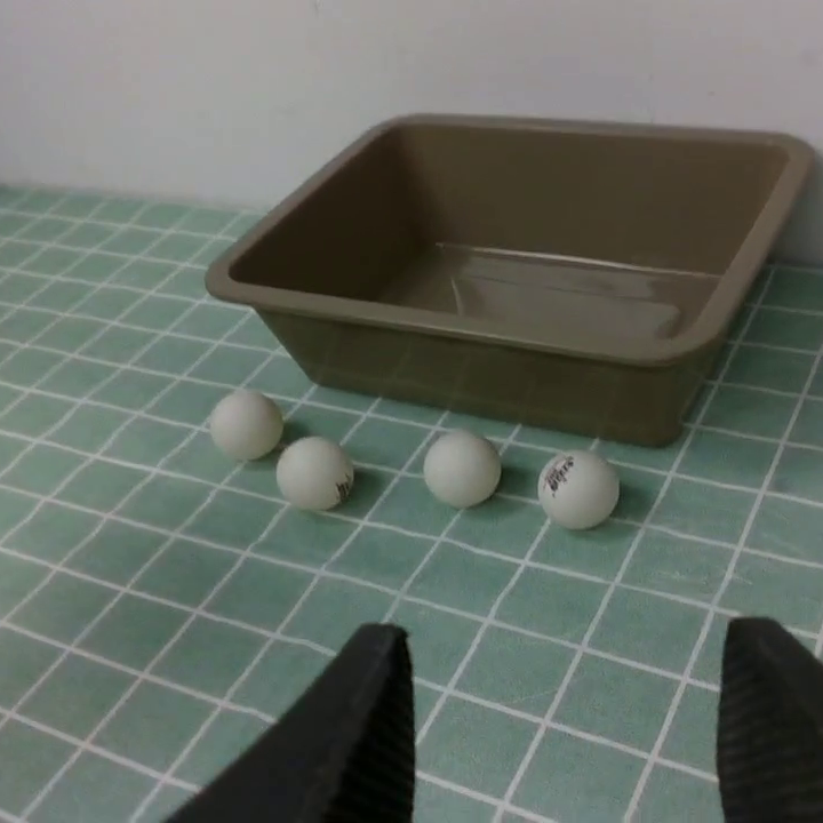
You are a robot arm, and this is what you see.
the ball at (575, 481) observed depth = 50 cm.
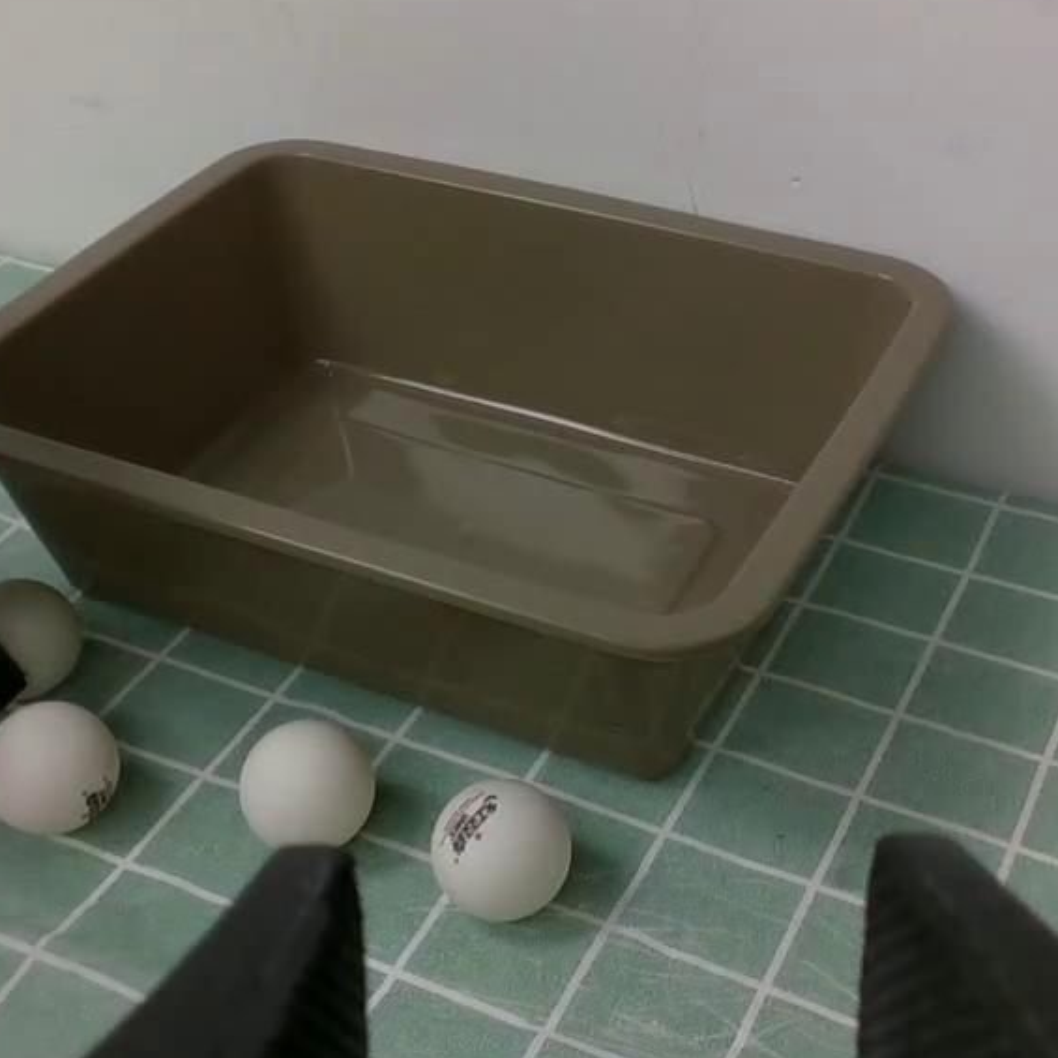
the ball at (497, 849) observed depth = 48 cm.
